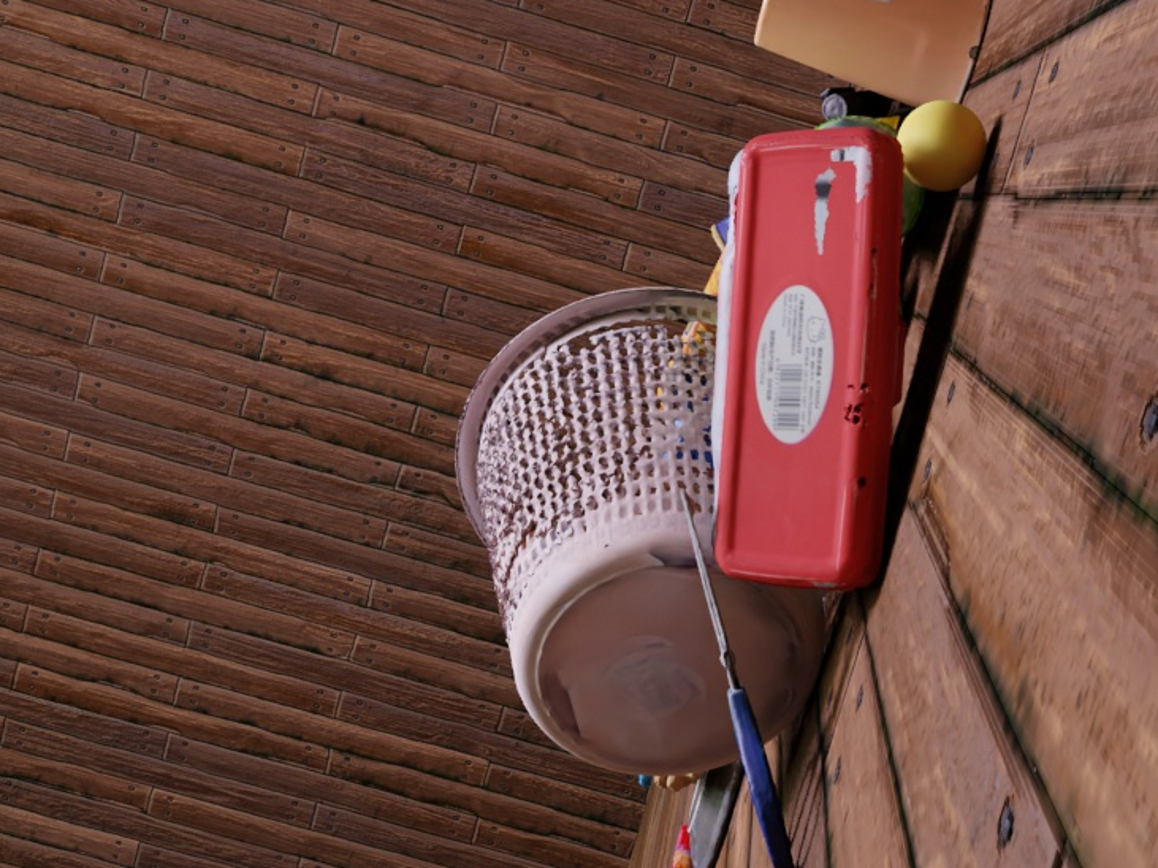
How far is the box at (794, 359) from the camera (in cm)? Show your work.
Edge pixels: (823, 129), (794, 587)
Real size: about 20.9 cm
Size in the image = sqrt((823 - 794)^2 + (587 - 129)^2) = 459 px
Focal length: about 1450 px
Distance from the camera = focal length * real size / size in the image = 1450 * 20.9 / 459 = 66.0 cm
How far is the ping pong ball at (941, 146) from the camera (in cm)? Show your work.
Edge pixels: (941, 99), (942, 192)
Real size: about 4.2 cm
Size in the image = sqrt((942 - 941)^2 + (192 - 99)^2) = 93 px
Distance from the camera = focal length * real size / size in the image = 1450 * 4.2 / 93 = 65.5 cm
